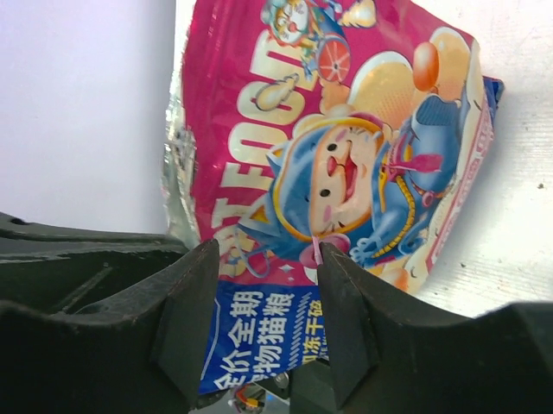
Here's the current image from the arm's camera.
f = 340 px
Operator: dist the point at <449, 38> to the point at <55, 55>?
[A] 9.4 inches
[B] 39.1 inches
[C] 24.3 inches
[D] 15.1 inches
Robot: [C]
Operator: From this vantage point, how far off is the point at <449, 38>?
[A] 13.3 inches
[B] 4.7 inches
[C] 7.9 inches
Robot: [C]
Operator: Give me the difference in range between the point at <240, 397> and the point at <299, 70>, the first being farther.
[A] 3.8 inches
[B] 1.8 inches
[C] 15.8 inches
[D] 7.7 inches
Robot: [C]
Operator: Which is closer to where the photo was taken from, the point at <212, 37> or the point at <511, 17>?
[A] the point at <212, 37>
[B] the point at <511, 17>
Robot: [A]
